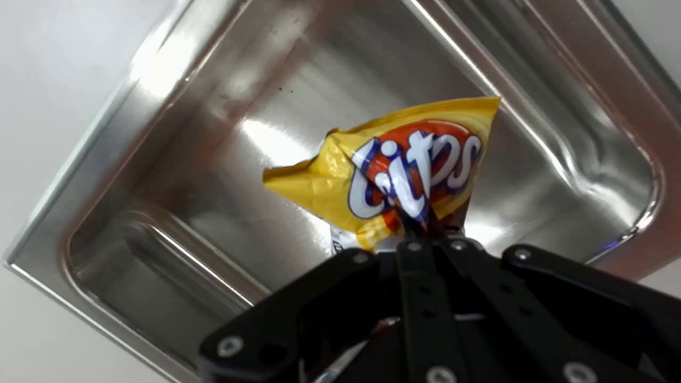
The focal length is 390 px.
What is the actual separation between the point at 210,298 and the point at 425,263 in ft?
1.194

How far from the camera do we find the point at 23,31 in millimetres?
270

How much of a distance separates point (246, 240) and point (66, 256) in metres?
0.159

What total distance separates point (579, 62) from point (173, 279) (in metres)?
0.404

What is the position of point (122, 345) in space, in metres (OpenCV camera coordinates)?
(-0.208, 0.144, 0.368)

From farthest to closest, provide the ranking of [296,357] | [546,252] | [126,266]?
[126,266] → [546,252] → [296,357]

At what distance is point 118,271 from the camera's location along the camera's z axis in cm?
37.3

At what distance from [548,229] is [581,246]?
0.029m

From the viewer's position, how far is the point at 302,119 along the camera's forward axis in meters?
0.339

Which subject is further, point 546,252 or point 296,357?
point 546,252

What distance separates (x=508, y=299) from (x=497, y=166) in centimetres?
26.9

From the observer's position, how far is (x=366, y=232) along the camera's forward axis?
156 mm

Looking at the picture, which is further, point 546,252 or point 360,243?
point 360,243

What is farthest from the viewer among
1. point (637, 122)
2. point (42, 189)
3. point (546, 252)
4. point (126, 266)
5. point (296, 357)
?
point (126, 266)

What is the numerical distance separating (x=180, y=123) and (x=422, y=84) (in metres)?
0.198

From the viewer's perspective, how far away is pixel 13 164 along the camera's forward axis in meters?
0.316

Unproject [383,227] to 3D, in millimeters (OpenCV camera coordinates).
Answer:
(16, 14, 154)

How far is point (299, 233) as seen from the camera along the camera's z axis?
16.01 inches

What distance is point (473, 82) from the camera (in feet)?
1.028

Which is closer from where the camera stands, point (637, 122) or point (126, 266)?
point (637, 122)

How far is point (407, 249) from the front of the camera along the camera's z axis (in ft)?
0.415

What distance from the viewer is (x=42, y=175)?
0.317 metres

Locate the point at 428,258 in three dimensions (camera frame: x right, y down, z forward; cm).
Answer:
(2.6, 2.0, 12.2)
